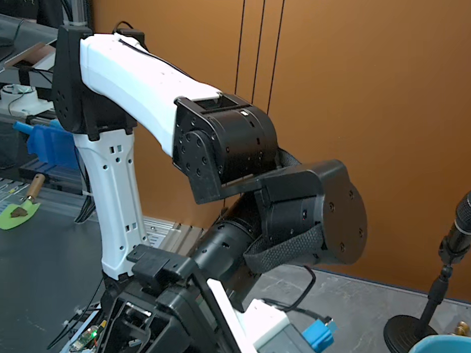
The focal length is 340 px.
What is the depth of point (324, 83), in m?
0.68
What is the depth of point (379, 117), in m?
0.69
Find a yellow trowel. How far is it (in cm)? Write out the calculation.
Pixel: (13, 214)
Edges: (3, 229), (41, 187)
Size in pixels = sqrt((41 - 3)**2 + (229 - 187)**2) = 57 px
True size ~ 13.6 cm
Distance = focal length * true size / size in pixels = 340 * 13.6 / 57 = 81.1 cm
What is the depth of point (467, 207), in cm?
45.0
